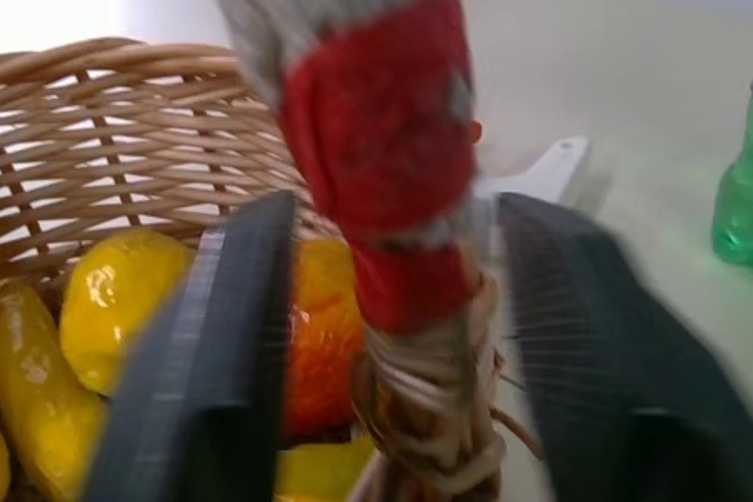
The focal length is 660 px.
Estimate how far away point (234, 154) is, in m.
0.25
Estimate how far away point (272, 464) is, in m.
0.07
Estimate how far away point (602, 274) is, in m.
0.07
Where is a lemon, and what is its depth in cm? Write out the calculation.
Location: (134, 267)
Endpoints: (72, 363), (154, 232)
Size in the image = sqrt((154 - 72)**2 + (363 - 232)**2) = 155 px
Actual size ~ 4.4 cm
Depth = focal length * actual size / size in the image = 660 * 4.4 / 155 = 18.7 cm
